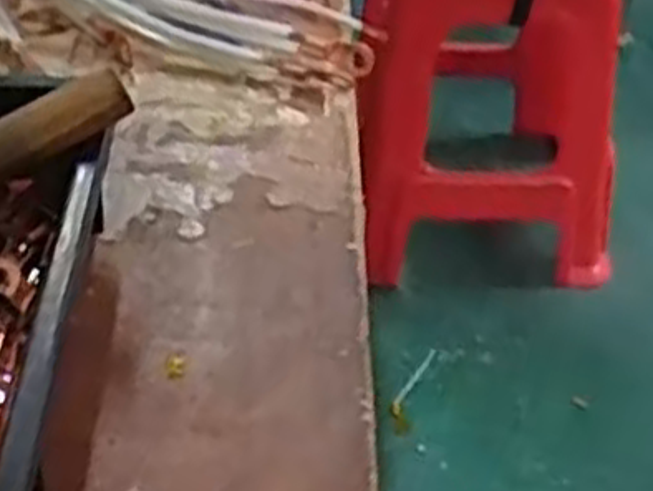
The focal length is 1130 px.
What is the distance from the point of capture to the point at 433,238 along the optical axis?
147.4 centimetres

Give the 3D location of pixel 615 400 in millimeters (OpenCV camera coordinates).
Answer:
(345, 185, 1344)

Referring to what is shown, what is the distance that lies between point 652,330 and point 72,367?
41.86 inches

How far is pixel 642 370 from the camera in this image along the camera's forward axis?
137.4 centimetres

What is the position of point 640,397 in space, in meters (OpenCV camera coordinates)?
(0.375, 0.181, 1.348)

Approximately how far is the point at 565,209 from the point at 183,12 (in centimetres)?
82.5

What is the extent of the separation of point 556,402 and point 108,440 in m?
0.97

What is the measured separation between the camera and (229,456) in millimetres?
439

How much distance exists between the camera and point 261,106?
0.63m

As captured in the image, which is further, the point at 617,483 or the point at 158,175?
the point at 617,483

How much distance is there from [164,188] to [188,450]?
164 mm

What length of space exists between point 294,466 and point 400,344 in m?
0.97

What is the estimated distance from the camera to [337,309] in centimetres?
49.8

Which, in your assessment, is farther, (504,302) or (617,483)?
(504,302)

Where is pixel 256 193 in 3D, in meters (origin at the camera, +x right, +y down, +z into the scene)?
(-0.035, -0.026, 0.565)

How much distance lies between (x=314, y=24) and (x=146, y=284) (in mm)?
246

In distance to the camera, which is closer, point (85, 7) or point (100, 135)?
point (100, 135)

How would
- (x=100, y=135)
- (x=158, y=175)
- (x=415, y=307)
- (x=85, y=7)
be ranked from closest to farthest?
(x=100, y=135)
(x=158, y=175)
(x=85, y=7)
(x=415, y=307)

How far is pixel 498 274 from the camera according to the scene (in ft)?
5.04

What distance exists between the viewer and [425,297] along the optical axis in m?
1.45

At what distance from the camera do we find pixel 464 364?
1395 mm

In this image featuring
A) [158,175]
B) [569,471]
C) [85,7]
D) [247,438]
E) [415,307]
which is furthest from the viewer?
[415,307]

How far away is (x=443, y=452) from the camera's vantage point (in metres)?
1.30
